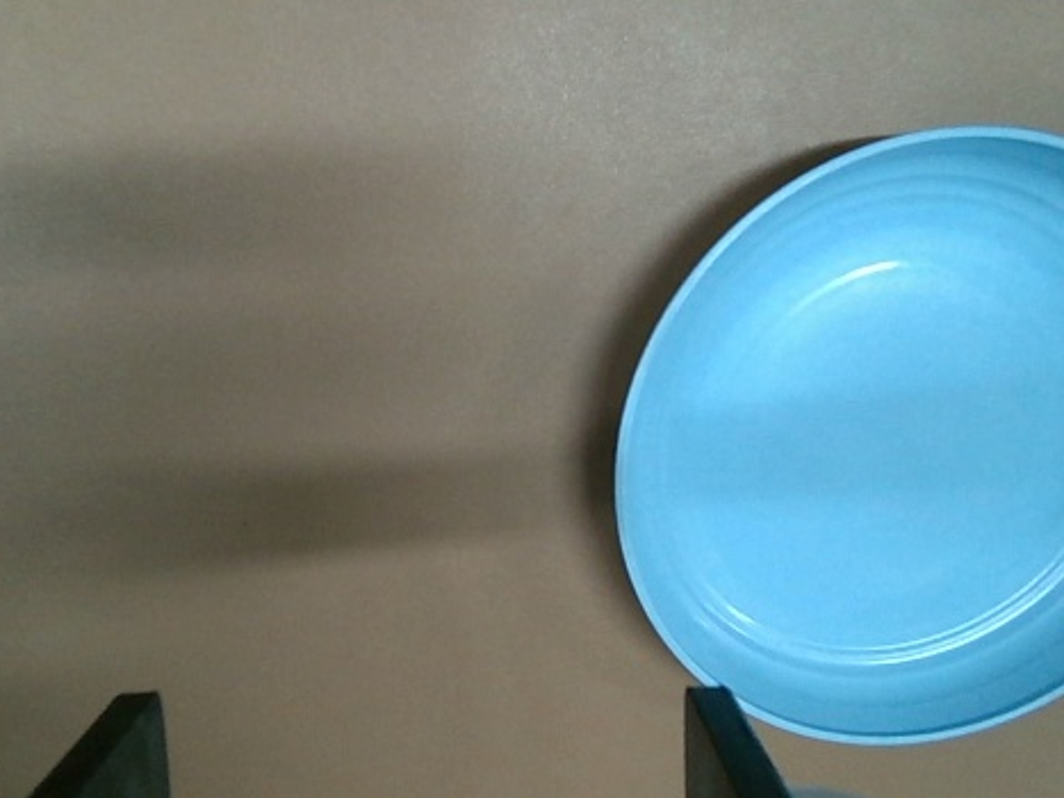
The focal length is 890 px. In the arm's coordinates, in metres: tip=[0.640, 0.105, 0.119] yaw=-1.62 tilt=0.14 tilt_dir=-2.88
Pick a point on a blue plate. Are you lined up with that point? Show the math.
Blue plate: at (914, 450)
Spot straight below the gripper: (431, 473)
Gap right in the picture ~ 0.158 m
Gap up in the picture ~ 0.004 m
Picture right, in the arm's axes = (cos(yaw), sin(yaw)) = (cos(-1.62), sin(-1.62)) = (-0.049, -0.999)
Picture up, in the arm's axes = (-sin(yaw), cos(yaw)) = (0.999, -0.049)
Move = gap right * picture right + gap up * picture up = 0.158 * (-0.049, -0.999) + 0.004 * (0.999, -0.049) = (-0.004, -0.158) m
New position = tip + move = (0.640, 0.105) + (-0.004, -0.158) = (0.636, -0.053) m
Distance to move = sqrt((-0.004)**2 + (-0.158)**2) = 0.158 m
Lined up (within 0.02 m)? 0.158 >= 0.02, so no
